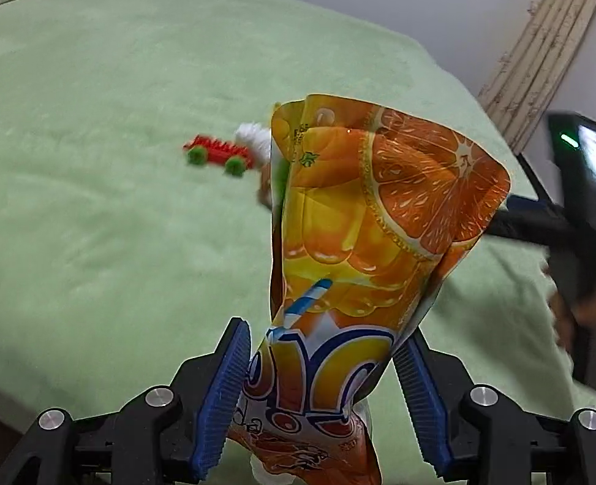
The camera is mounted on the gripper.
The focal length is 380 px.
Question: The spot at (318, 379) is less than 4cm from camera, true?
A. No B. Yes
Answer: A

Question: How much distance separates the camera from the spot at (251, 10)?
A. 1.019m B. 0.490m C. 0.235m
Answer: A

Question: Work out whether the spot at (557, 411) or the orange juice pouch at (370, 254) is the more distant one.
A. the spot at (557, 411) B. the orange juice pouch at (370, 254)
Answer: A

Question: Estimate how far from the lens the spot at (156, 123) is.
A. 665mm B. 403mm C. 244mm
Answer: B

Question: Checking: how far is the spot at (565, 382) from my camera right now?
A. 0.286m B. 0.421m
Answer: A

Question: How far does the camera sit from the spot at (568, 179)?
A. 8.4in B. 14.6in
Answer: A

